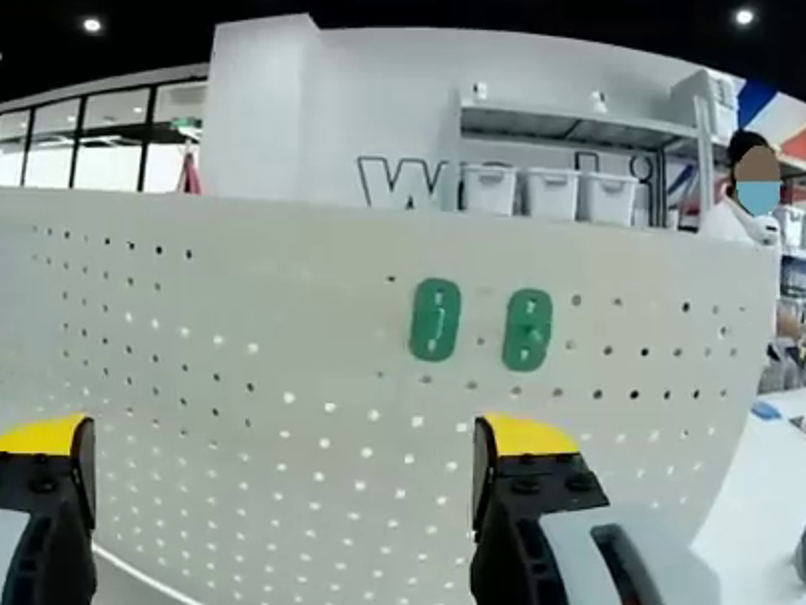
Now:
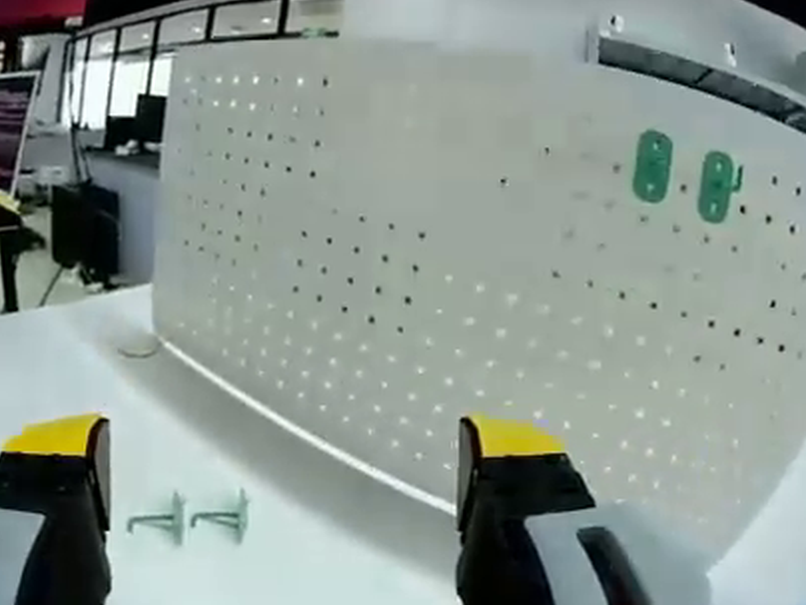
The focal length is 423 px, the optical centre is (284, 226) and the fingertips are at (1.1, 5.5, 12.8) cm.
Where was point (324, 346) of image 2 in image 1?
[172, 498]
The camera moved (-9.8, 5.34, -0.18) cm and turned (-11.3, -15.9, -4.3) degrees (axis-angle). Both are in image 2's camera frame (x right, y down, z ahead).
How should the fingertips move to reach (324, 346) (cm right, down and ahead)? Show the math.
In image 1: (172, 498)
Lens distortion: too large to triangulate
Estimated depth ~ 36.3 cm
Right of the camera ~ 3.6 cm
Down from the camera ~ 10.6 cm
From the fingertips = (right, down, depth) - fingertips = (3.6, 10.6, 36.3) - (1.1, 5.5, 12.8) = (2.5, 5.1, 23.5) cm
Between the fingers? no
